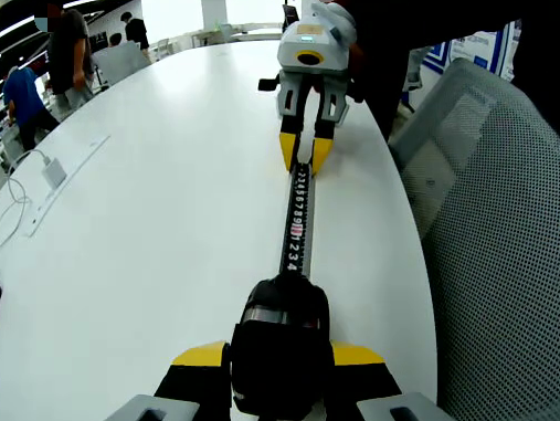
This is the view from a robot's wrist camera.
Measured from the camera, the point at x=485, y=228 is 16.6 centimetres away.
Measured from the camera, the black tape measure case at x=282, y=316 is 9.4 centimetres away.
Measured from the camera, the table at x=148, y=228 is 23.7 centimetres away.
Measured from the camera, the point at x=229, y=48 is 114.9 centimetres away.
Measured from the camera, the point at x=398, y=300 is 17.9 centimetres away.
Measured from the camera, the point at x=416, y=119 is 30.4 centimetres away.
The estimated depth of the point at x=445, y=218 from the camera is 22.9 centimetres.
